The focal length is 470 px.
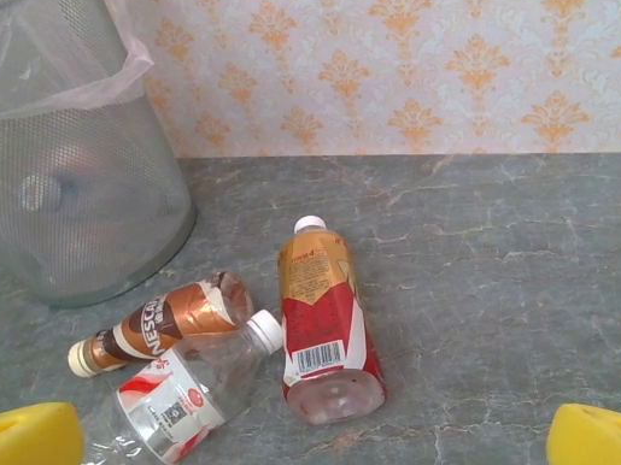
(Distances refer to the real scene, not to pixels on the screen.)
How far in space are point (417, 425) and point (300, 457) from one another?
0.269ft

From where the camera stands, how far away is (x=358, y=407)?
1.042 feet

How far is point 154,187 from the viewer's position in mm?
488

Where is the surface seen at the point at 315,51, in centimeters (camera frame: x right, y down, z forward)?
(0.5, -19.8, 52.1)

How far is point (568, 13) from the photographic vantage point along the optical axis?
0.41 metres

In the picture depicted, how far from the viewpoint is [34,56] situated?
338 millimetres

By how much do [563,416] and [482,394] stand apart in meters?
0.25

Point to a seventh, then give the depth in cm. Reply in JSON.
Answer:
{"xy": [44, 188], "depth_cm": 40.6}

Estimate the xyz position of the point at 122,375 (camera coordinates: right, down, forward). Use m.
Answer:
(-0.166, 0.127, 0.412)

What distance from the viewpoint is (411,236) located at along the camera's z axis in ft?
1.47

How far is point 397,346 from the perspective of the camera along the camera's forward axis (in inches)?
14.18

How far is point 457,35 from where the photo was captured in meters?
0.45

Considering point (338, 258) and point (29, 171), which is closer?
point (338, 258)

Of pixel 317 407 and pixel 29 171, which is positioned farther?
pixel 29 171

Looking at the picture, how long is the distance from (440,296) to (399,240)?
0.266 feet

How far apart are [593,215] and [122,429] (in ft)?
1.34

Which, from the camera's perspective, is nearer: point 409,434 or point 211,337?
point 409,434

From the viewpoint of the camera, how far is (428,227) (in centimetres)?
45.1
